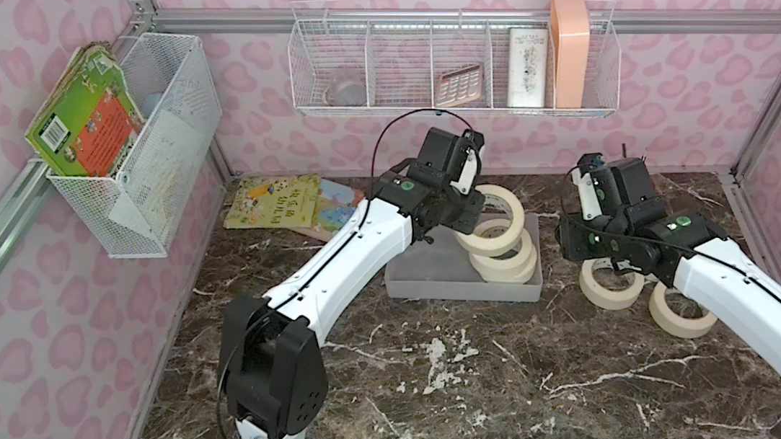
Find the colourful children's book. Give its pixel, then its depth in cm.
(316, 205), 116.2 cm
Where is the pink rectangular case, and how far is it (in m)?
(570, 14), 0.831 m
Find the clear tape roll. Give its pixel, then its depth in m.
(347, 86), 0.951 m
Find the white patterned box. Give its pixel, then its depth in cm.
(526, 48), 93.9 cm
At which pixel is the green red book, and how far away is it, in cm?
(86, 122), 73.0 cm
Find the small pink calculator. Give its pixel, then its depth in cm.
(455, 86), 96.3 cm
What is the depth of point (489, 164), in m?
1.27
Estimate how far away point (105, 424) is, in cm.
86.9
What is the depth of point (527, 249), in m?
1.01
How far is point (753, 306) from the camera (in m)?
0.51
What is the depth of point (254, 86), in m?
1.10
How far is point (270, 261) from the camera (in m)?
1.09
